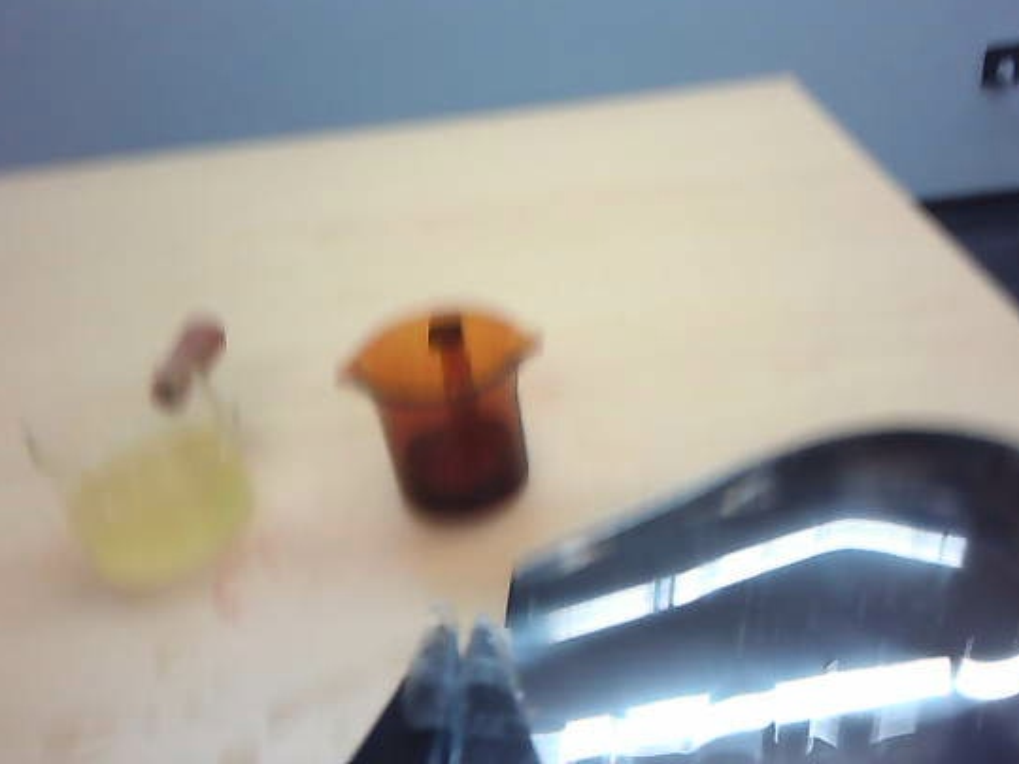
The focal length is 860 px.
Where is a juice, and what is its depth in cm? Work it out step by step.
Pixel: (153, 514)
Edges: (134, 446), (196, 569)
Size in the image = √((196 - 134)² + (569 - 446)²) = 138 px
Real size ≈ 4.9 cm
Distance from the camera = focal length × real size / size in the image = 860 × 4.9 / 138 = 30.5 cm
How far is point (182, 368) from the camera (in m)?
0.336
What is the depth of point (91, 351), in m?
0.442
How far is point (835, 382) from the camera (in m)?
0.352
